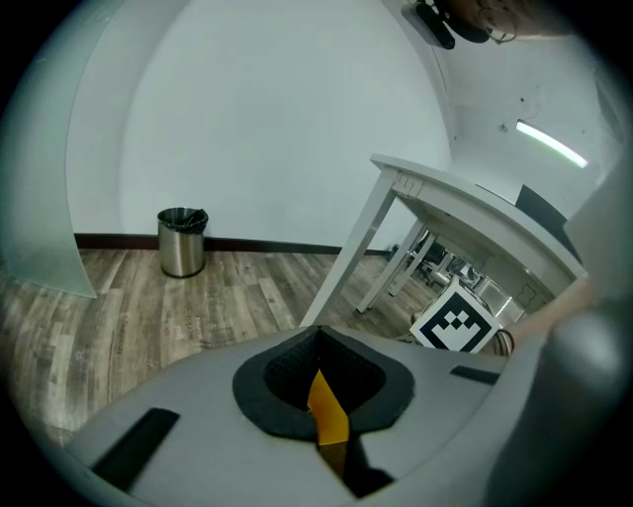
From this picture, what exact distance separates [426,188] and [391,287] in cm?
150.3

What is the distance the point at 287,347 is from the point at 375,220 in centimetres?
39.8

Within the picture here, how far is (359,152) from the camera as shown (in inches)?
43.48

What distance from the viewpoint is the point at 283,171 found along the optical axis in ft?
2.917

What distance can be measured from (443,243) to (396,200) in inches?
47.32

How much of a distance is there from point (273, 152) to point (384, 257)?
2383 millimetres

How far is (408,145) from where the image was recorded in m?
1.360

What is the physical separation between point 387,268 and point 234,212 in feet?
3.350

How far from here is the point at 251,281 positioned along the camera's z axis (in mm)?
825

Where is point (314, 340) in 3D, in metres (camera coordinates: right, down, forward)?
(-0.003, 0.061, 0.094)

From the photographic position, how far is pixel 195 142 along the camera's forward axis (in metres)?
0.522

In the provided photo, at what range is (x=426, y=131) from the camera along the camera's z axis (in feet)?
4.552

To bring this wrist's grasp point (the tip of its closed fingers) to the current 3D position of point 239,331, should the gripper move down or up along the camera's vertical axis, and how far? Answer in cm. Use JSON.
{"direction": "down", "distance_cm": 28.2}

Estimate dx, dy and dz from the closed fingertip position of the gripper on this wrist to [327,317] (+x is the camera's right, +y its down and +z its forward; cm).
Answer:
(5.1, 32.9, 72.2)

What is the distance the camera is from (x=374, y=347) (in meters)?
0.068

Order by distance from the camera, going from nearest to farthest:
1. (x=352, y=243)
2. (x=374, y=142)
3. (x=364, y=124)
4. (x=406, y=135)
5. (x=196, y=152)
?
(x=352, y=243) < (x=196, y=152) < (x=364, y=124) < (x=374, y=142) < (x=406, y=135)

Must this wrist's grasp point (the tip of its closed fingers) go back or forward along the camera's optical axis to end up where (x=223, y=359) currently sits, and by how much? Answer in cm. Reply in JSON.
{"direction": "back", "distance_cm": 5.7}

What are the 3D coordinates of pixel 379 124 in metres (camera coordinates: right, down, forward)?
(0.542, -1.130, 1.020)

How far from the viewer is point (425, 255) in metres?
2.395

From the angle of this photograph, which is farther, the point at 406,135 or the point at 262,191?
the point at 406,135

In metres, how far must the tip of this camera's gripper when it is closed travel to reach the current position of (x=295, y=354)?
0.043

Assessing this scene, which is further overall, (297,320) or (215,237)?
(215,237)

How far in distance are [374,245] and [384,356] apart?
2.236m

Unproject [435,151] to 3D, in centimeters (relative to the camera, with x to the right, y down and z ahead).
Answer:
(191.0, -164.3, 175.9)

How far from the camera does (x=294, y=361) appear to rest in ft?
0.232

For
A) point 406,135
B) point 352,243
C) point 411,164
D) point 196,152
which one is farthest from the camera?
point 406,135

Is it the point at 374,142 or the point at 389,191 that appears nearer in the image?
the point at 389,191
